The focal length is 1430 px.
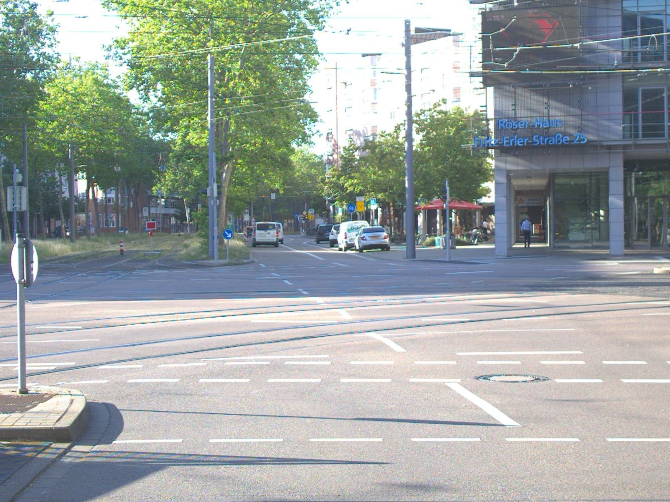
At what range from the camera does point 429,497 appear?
8.19 metres

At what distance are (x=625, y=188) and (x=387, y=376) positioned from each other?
49.4 meters

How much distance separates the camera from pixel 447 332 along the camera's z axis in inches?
802

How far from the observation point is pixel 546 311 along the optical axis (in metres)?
25.0

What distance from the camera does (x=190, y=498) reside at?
8.22 m

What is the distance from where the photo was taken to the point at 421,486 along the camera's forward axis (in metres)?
8.49

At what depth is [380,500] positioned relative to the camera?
8128 mm

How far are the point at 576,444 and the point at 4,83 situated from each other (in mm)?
65004

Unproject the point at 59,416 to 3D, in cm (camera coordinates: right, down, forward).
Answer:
(-207, 123, 1078)

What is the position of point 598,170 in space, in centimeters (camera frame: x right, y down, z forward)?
(1252, -378, 6810)

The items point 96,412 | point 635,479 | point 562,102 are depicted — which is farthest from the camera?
point 562,102

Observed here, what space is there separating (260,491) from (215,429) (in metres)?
2.61

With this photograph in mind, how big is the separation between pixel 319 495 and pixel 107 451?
2.31 metres

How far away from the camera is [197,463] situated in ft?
30.9

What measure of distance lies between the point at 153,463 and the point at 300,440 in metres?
1.33

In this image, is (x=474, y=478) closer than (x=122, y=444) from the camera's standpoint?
Yes

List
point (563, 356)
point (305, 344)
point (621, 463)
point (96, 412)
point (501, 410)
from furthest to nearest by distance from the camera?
point (305, 344) > point (563, 356) > point (501, 410) > point (96, 412) > point (621, 463)

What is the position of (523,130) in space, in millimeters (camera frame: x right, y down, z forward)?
(8437, -5368, 64310)

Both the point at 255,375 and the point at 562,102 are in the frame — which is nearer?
the point at 255,375

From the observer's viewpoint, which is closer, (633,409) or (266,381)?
(633,409)

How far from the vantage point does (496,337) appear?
19271 millimetres

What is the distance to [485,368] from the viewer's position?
15588 millimetres

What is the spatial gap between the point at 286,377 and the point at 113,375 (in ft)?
6.39
